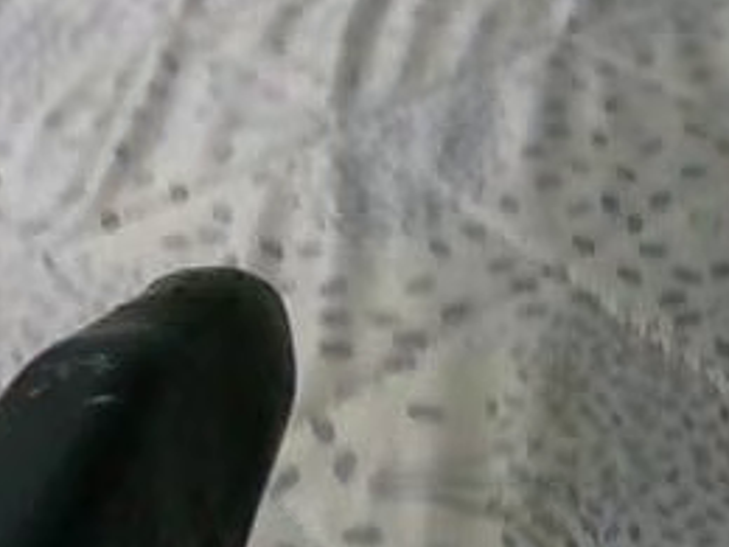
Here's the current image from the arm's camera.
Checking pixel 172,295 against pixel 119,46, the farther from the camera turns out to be pixel 119,46.
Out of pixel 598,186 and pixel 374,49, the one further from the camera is pixel 374,49.
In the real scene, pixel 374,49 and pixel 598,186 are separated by 116 millimeters, point to point.
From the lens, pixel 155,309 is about 91 millimeters away.
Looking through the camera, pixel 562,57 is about 407 millimeters away.
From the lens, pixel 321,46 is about 425 millimeters away.
